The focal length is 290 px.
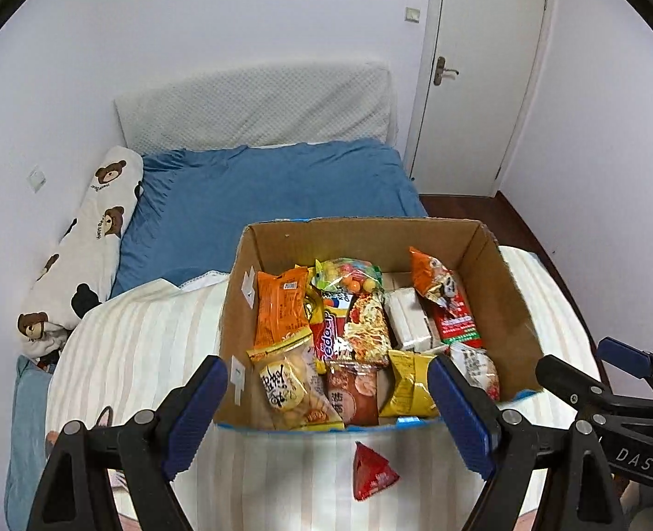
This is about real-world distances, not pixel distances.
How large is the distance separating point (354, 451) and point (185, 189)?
4.189 feet

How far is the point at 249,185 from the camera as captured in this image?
120.2 centimetres

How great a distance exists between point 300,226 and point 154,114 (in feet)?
4.887

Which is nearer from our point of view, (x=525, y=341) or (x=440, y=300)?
(x=525, y=341)

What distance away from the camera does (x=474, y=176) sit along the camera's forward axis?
1931 millimetres

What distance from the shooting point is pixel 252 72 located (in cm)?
118.1

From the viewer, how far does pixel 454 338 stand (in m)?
0.357

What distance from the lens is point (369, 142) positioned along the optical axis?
1.461 m

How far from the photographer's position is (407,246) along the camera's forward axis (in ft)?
1.300

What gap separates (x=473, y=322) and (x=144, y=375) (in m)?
0.476

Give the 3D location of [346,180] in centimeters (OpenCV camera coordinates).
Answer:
(8.7, -37.5, 120.9)

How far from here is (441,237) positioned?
0.385m

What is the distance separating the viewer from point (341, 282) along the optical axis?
14.29 inches

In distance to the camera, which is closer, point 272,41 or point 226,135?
point 272,41

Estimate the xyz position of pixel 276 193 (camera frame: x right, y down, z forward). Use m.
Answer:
(-0.209, -0.306, 1.164)

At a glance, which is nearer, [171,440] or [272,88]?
[171,440]

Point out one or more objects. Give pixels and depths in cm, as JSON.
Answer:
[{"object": "orange pack", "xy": [280, 307], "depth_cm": 36.1}, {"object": "white door", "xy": [477, 66], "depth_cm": 125.3}, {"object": "small red triangular pack", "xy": [370, 474], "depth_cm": 23.8}, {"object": "open cardboard box", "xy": [504, 288], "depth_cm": 31.8}, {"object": "bear-print pillow", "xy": [88, 242], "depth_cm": 82.7}]

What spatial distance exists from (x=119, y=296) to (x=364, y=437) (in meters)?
0.461
